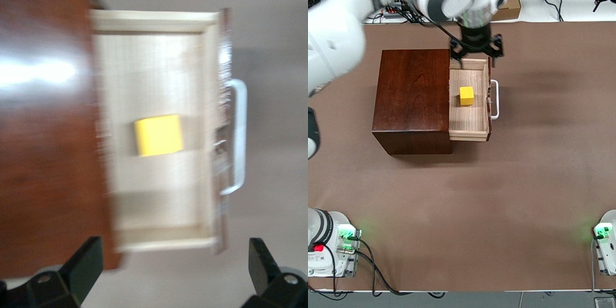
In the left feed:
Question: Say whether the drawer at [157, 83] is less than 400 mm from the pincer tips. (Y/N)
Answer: Y

